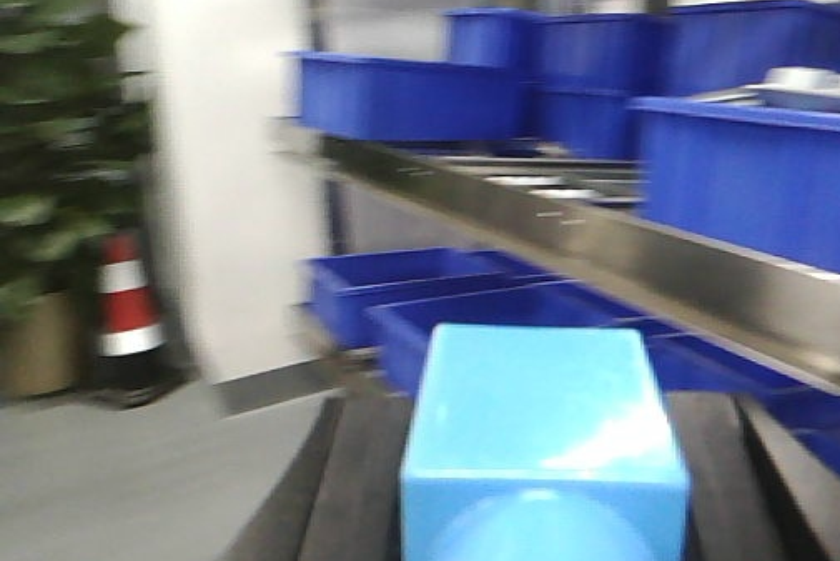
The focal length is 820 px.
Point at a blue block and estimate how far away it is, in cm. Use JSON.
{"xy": [544, 483], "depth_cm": 8.6}
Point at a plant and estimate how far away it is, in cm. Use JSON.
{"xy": [72, 134], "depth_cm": 242.0}
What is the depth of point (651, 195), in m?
1.035
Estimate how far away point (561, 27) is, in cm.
186.6
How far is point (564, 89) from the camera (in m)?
1.826
